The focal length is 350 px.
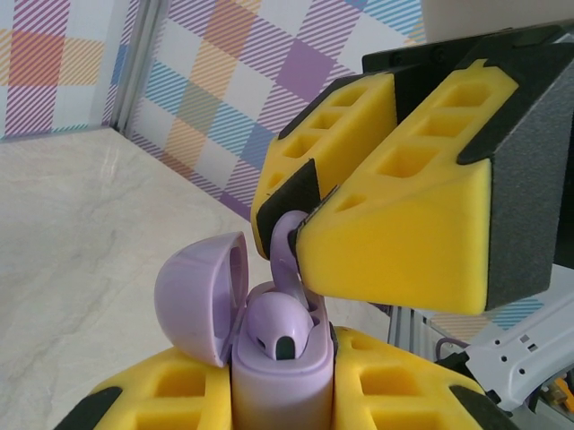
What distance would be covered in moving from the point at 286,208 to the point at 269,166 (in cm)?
1.9

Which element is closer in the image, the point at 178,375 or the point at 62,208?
the point at 178,375

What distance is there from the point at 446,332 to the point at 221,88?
27.20 inches

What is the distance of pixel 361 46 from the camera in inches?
24.31

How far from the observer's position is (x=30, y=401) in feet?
1.014

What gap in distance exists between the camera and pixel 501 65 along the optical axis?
7.9cm

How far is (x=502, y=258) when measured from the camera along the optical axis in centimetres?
7.3

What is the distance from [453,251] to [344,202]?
2.3 cm

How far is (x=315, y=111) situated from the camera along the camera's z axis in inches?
4.44

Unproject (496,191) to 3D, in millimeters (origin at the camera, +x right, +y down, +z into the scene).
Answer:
(40, -5, 65)

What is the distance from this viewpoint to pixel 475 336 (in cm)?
71.6

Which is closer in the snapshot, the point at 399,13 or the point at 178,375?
the point at 178,375

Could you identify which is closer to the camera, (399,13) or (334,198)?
(334,198)

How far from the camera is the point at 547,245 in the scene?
0.081 m

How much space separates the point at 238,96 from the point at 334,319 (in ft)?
1.565

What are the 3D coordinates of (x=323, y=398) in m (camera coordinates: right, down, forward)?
(0.007, 0.033, 0.063)

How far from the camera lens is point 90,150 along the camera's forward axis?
2.171 ft

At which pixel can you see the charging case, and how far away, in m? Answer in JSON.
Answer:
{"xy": [273, 393], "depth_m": 0.060}
